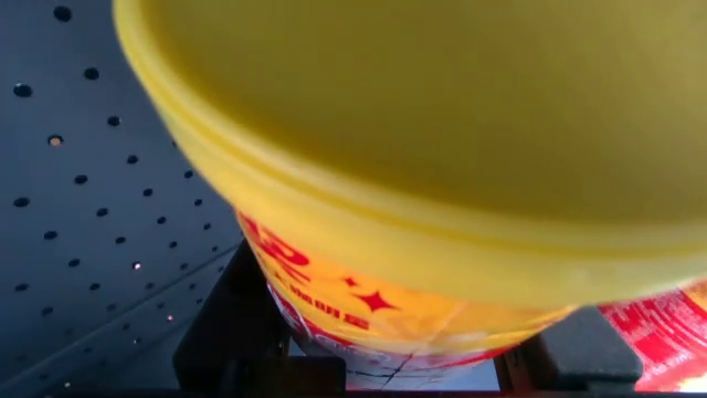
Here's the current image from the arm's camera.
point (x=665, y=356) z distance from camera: 21.2 cm.
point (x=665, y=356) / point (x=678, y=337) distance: 1.6 cm.
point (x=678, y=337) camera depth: 20.5 cm.
